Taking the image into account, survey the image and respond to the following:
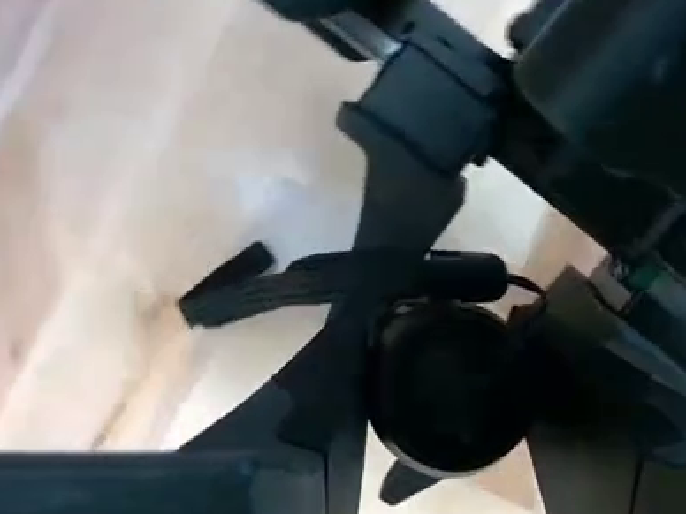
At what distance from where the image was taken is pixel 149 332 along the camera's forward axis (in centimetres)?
20.5

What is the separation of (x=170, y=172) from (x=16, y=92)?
61 mm

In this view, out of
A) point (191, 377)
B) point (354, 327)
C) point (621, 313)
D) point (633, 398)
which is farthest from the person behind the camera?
point (191, 377)

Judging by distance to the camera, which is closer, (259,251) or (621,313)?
(621,313)

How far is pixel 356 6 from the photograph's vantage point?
11.8 centimetres

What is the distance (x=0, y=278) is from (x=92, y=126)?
6.0cm

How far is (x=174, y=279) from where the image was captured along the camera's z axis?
0.208m

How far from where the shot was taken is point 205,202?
0.693ft

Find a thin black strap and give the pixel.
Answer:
(248, 292)

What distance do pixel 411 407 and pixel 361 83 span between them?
0.524ft

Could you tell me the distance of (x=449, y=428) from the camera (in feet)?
0.275

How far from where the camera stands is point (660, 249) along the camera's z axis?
0.121 metres

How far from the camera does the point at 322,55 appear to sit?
0.719ft

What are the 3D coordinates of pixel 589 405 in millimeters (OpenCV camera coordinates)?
(31, 19, 71)

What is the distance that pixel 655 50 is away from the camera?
63 mm

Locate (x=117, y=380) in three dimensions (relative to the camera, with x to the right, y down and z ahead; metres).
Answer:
(-0.075, 0.041, 0.203)

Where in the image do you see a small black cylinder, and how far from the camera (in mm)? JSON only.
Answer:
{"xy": [441, 385], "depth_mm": 85}

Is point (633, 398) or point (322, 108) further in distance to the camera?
point (322, 108)

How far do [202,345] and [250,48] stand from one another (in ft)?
0.362
